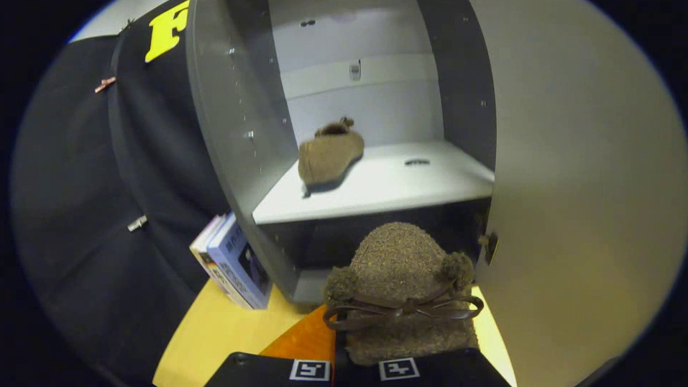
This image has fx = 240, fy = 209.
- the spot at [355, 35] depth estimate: 40.2 centimeters
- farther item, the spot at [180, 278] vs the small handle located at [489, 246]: the spot at [180, 278]
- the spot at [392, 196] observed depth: 30.1 centimeters
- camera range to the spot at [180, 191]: 73.5 centimeters
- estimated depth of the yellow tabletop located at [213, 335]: 41.1 centimeters
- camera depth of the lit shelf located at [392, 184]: 33.0 centimeters
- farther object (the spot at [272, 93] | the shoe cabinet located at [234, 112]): the spot at [272, 93]
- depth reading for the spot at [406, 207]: 29.4 centimeters
